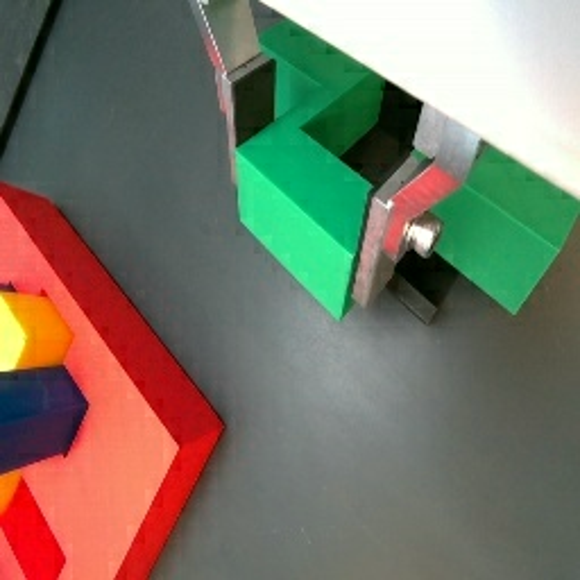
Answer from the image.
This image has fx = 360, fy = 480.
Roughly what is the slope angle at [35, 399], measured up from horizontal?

88°

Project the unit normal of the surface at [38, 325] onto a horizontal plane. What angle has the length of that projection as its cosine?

6°

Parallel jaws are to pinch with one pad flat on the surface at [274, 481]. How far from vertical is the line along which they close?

0°

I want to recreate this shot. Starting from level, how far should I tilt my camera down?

69°

